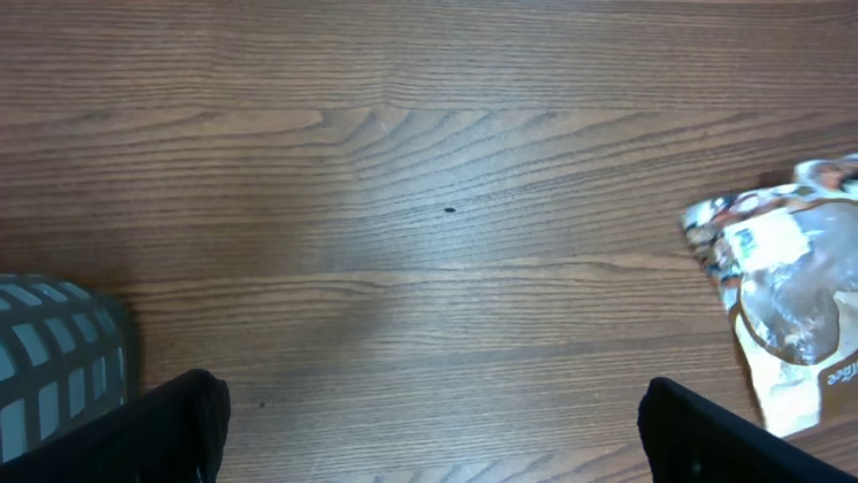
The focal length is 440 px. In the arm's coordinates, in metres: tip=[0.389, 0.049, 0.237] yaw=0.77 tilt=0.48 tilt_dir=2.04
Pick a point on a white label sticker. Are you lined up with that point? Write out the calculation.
White label sticker: pixel (767, 240)
Going straight down, the gripper lands at: (381, 285)
Offset right in the image ≈ 0.309 m
Offset up in the image ≈ 0.039 m
Image right, in the arm's axes = (cos(yaw), sin(yaw)) = (cos(0.77), sin(0.77)) = (0.718, 0.696)
Image up, in the arm's axes = (-sin(yaw), cos(yaw)) = (-0.696, 0.718)
Move = offset right · image right + offset up · image up = 0.309 · (0.718, 0.696) + 0.039 · (-0.696, 0.718) = (0.195, 0.243) m
New position = tip + move = (0.389, 0.049) + (0.195, 0.243) = (0.584, 0.292) m
Distance to move = √(0.195² + 0.243²) = 0.312 m
Lined up (within 0.02 m)? 0.312 ≥ 0.02, so no
